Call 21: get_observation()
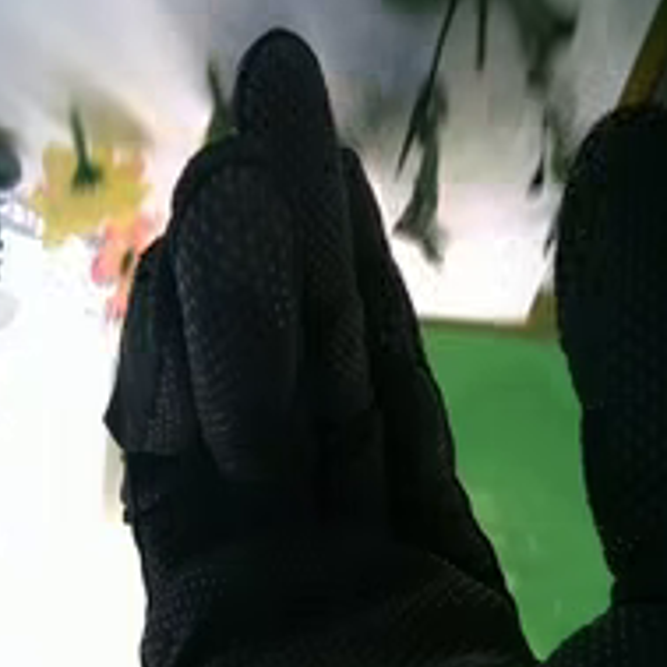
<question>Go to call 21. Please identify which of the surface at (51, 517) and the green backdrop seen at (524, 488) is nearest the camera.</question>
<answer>the green backdrop seen at (524, 488)</answer>
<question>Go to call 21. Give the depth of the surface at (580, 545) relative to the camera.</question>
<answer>about 1.06 m</answer>
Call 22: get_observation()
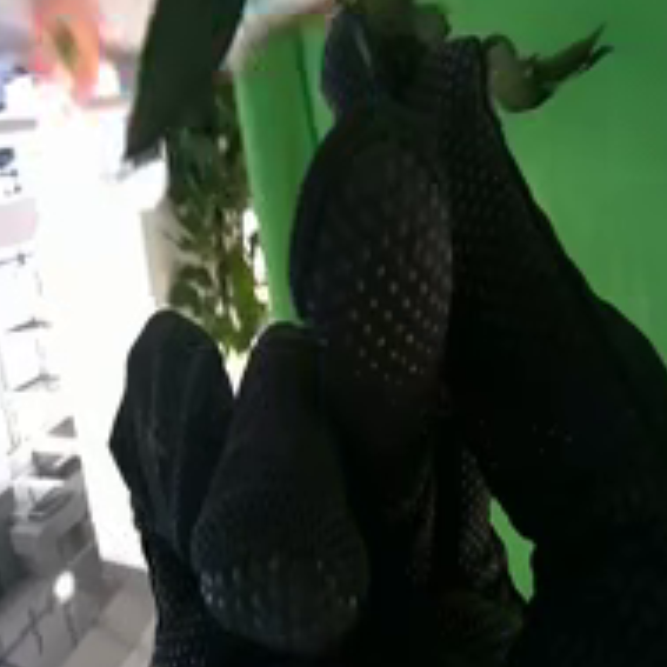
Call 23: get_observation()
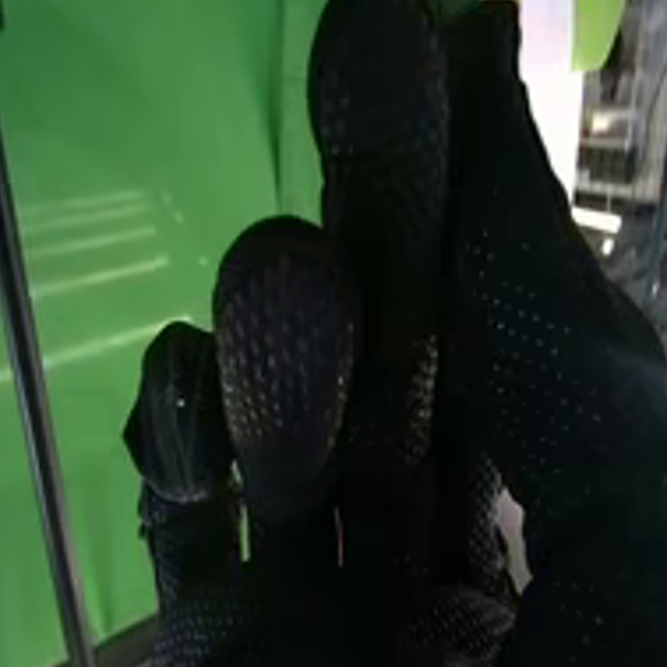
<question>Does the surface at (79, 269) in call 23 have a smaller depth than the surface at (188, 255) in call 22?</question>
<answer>yep</answer>
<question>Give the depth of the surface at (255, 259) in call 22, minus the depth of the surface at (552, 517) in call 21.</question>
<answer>1.88 m</answer>
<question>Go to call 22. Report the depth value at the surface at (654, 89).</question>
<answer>about 0.92 m</answer>
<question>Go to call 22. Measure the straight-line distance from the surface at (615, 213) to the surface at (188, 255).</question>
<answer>about 2.46 m</answer>
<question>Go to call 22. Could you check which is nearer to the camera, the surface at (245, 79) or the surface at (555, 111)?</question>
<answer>the surface at (555, 111)</answer>
